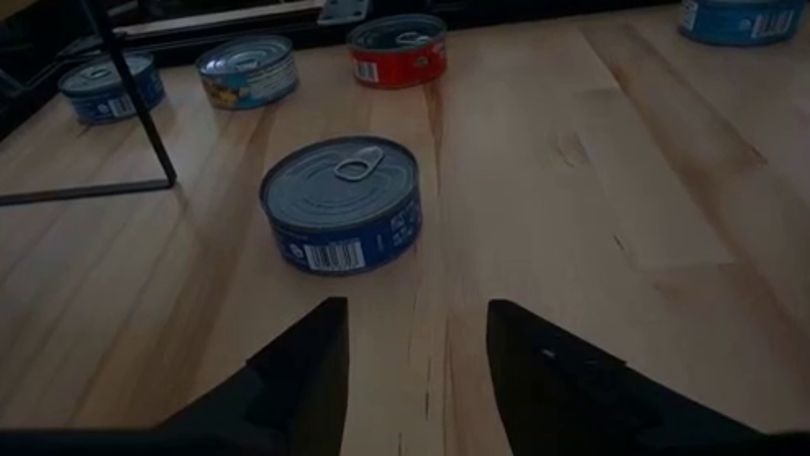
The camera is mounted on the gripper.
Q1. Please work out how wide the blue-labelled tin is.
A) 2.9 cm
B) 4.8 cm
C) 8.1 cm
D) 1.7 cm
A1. C

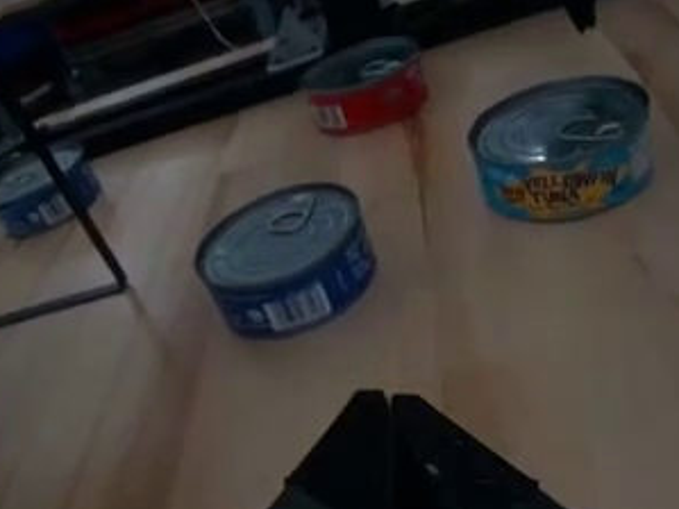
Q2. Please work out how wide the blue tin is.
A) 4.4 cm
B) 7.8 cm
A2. B

